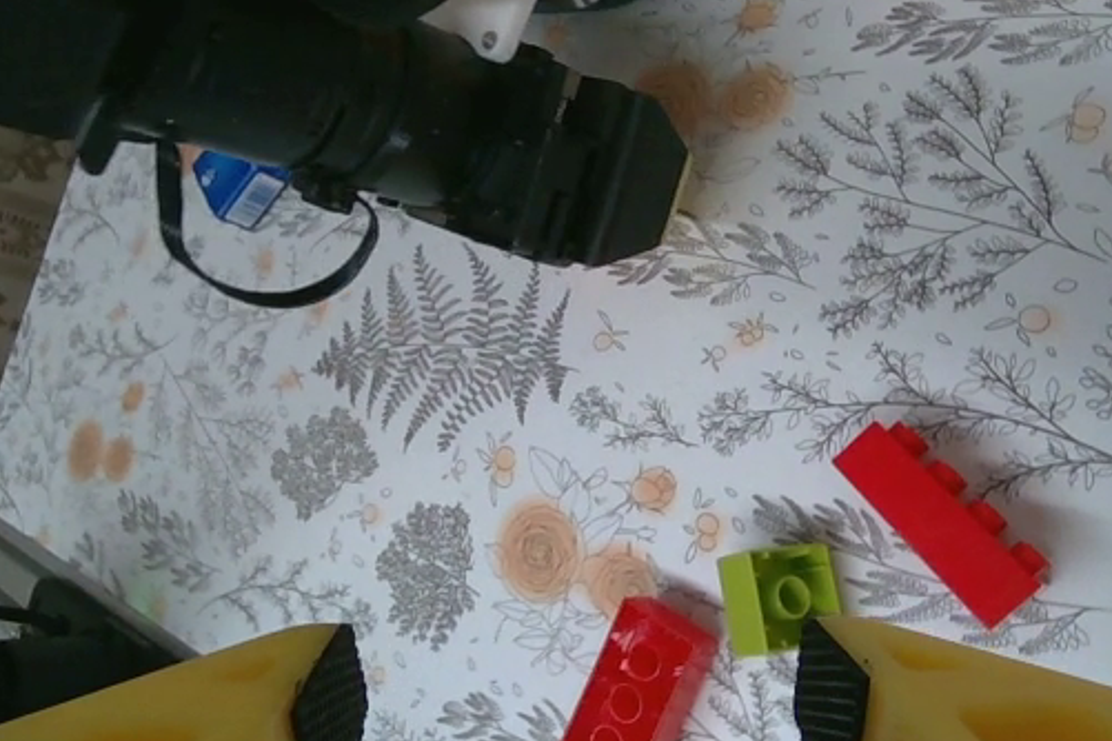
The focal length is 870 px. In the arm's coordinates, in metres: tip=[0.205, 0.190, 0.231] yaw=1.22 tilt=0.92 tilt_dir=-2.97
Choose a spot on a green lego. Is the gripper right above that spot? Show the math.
Green lego: at (780, 597)
Going straight down, the gripper lands at: (960, 625)
Gap right in the image ≈ -0.050 m
Gap up in the image ≈ 0.009 m
Image right, in the arm's axes = (cos(yaw), sin(yaw)) = (cos(1.22), sin(1.22)) = (0.344, 0.939)
Image up, in the arm's axes = (-sin(yaw), cos(yaw)) = (-0.939, 0.344)
Move = gap right · image right + gap up · image up = -0.050 · (0.344, 0.939) + 0.009 · (-0.939, 0.344) = (-0.026, -0.044) m
Target = tip + move = (0.205, 0.190) + (-0.026, -0.044) = (0.179, 0.146) m
Distance to move = √((-0.026)² + (-0.044)²) = 0.051 m
Lined up (within 0.02 m)? 0.051 ≥ 0.02, so no
